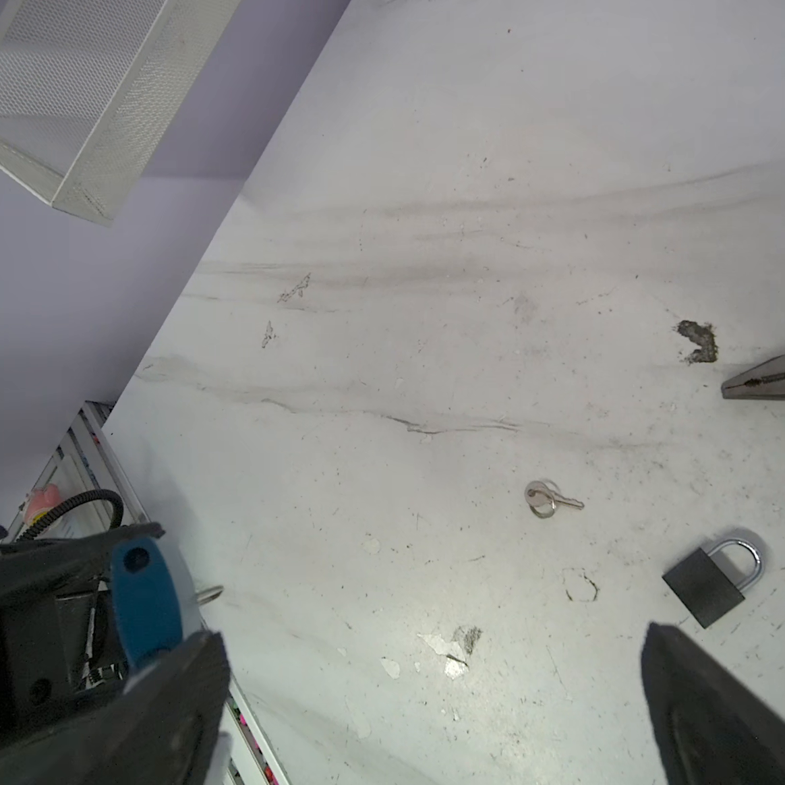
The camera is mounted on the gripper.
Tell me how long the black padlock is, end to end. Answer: 52 millimeters.
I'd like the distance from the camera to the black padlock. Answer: 260 millimeters.
